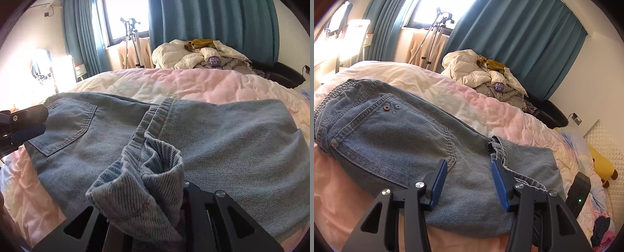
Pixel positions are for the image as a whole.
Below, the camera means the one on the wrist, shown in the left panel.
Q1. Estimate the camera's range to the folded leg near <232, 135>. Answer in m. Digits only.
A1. 0.126

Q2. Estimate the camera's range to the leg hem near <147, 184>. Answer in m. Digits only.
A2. 0.071

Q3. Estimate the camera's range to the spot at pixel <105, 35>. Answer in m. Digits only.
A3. 1.116

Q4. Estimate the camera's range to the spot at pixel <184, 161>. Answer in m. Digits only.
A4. 0.119

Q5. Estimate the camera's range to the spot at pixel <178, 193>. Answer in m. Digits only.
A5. 0.067

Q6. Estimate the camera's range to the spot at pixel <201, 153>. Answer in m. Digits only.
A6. 0.123

